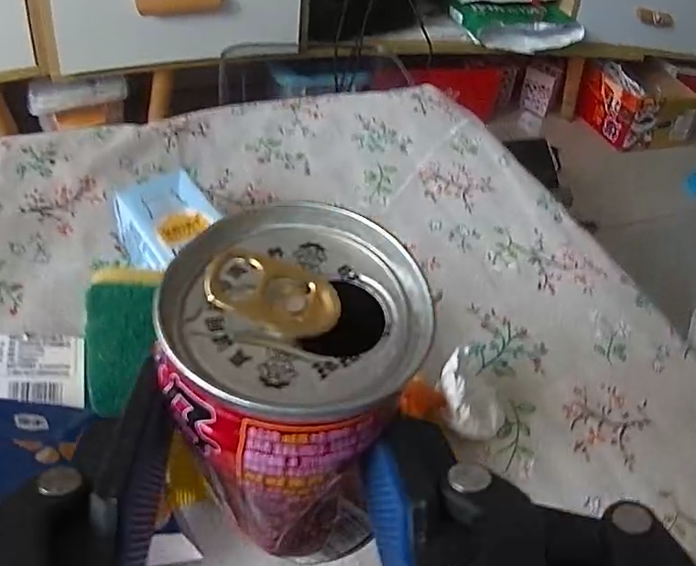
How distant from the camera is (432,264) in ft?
1.11

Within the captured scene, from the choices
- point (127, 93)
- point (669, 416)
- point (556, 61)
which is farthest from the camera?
point (556, 61)

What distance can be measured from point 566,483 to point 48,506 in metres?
0.24

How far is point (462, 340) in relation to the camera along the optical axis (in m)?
0.30

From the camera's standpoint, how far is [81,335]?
0.867ft

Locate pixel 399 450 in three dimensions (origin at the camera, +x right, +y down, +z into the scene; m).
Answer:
(0.009, 0.028, 0.092)

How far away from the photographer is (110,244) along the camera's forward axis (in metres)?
0.31

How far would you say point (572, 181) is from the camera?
101.2 centimetres

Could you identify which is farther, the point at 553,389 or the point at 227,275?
the point at 553,389

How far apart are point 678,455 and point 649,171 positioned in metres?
1.01

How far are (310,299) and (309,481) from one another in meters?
0.03

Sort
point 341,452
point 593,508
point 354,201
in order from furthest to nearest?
point 354,201
point 593,508
point 341,452

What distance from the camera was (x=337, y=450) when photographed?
0.299ft

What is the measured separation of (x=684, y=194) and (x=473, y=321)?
1009 millimetres

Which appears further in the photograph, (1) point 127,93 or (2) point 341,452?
(1) point 127,93

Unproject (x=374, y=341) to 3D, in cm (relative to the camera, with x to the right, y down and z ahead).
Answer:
(0.5, 1.0, 9.7)

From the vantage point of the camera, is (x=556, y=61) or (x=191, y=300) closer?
(x=191, y=300)

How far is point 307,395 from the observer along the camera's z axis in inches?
3.33

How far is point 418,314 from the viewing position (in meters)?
0.10

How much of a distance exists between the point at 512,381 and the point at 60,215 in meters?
0.29

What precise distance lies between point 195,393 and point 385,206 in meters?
0.30

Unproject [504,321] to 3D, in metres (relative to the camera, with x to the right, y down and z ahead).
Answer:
(0.089, 0.022, 0.313)

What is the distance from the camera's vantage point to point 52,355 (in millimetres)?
227
